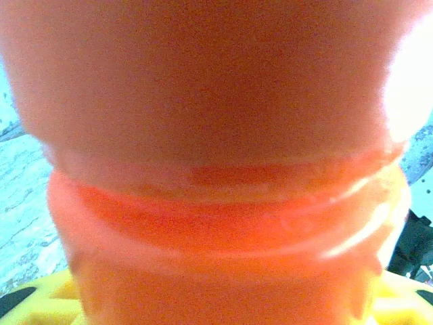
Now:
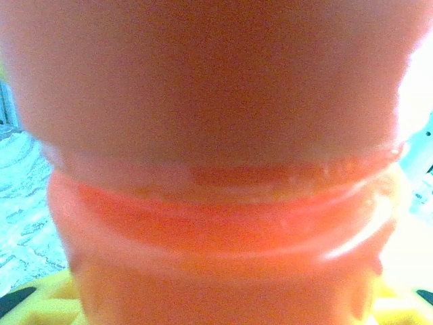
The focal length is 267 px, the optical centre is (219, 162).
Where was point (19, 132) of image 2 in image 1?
hidden
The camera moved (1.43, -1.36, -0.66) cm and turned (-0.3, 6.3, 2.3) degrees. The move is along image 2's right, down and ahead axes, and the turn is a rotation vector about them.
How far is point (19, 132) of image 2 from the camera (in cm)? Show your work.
In image 1: hidden, so can't triangulate
Depth by eye ≈ 58.8 cm
